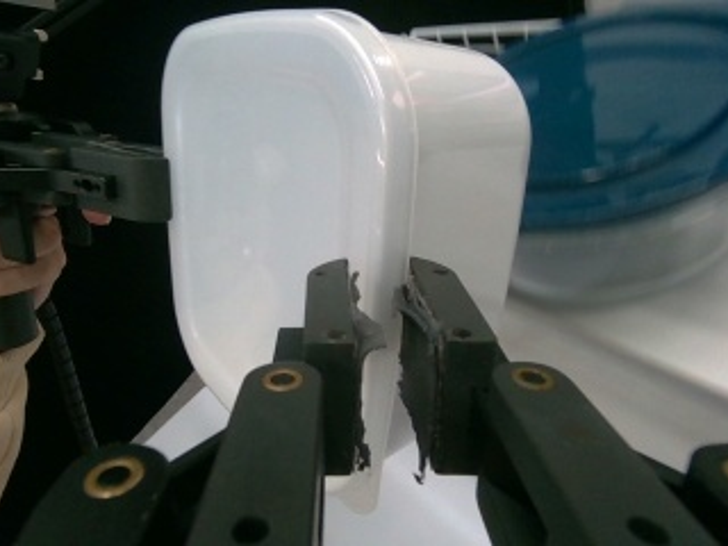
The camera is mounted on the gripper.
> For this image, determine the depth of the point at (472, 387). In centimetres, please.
7.4 cm
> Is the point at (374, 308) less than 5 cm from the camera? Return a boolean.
false
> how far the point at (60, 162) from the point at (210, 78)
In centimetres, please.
7.2 cm
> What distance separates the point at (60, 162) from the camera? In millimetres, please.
179 mm
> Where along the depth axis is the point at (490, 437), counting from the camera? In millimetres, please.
71 mm
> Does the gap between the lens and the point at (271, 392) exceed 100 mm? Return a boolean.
false
